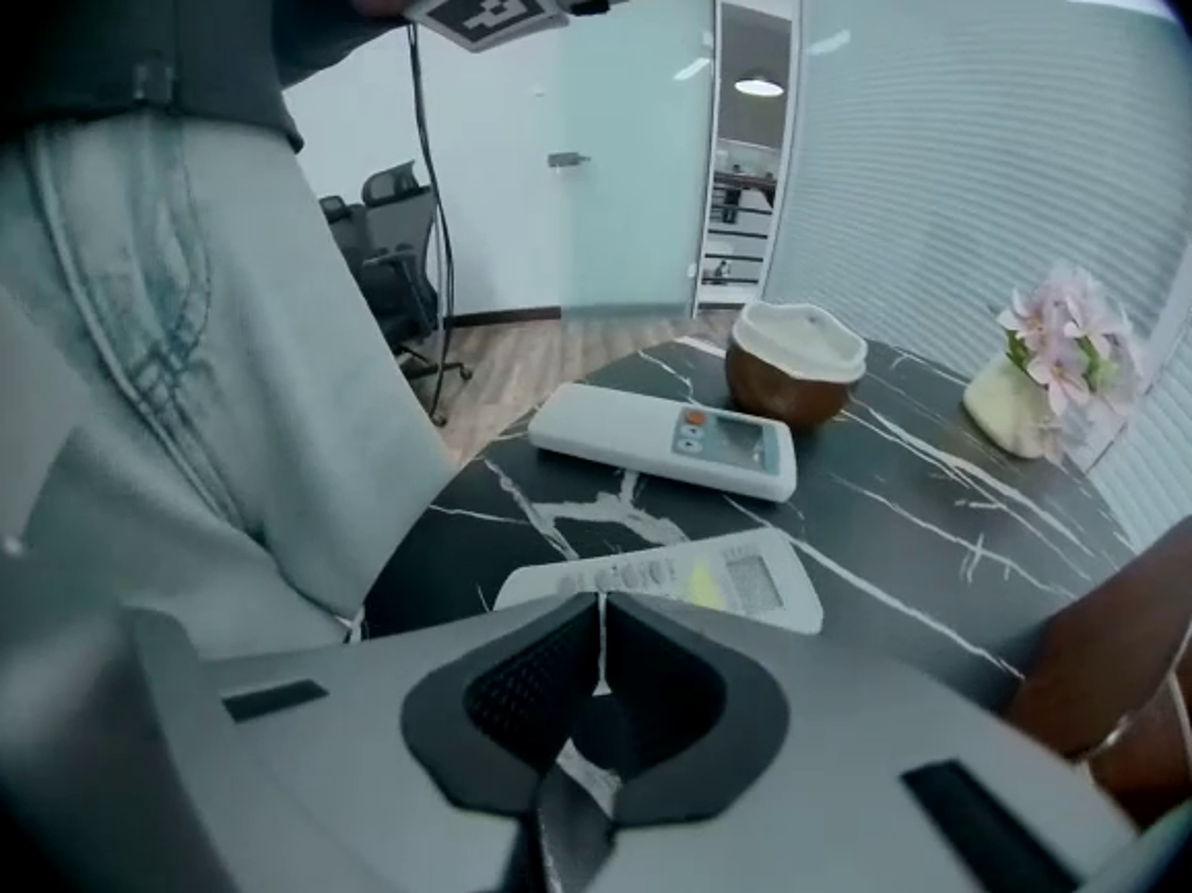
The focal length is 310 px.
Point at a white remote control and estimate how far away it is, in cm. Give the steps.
Location: (673, 440)
Endpoints: (538, 411), (794, 465)
Size in pixels = √((794 - 538)² + (465 - 411)²) = 262 px
Real size ≈ 16.2 cm
Depth = focal length × real size / size in pixels = 310 × 16.2 / 262 = 19.2 cm
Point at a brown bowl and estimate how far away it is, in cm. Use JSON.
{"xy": [762, 388], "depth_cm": 19.0}
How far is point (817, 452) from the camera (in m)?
0.194
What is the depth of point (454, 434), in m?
1.295
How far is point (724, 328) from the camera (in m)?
1.988
